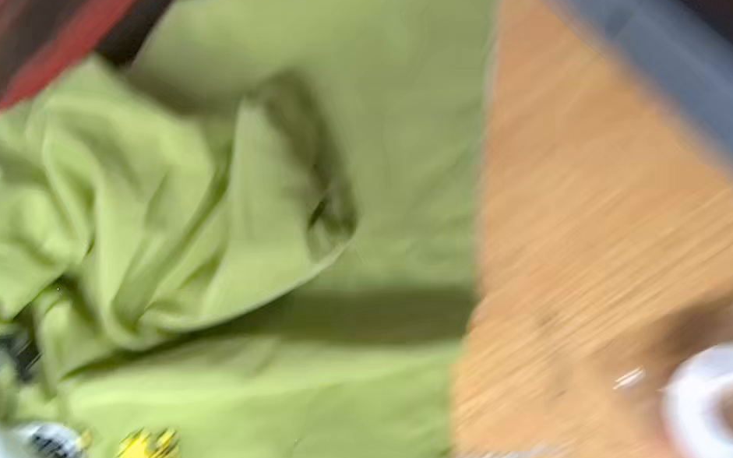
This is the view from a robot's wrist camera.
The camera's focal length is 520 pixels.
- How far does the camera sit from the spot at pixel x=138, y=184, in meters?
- Depth: 0.316 meters.
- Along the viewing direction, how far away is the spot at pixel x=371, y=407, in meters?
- Maybe 0.311 meters.
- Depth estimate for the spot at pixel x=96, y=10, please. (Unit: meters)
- The spot at pixel x=96, y=10 sits about 0.390 meters away.
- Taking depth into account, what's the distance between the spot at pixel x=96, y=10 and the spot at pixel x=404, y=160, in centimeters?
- Somewhere around 26.1 centimeters.
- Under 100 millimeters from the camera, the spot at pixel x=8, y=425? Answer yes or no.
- No
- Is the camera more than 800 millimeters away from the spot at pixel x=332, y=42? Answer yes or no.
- No
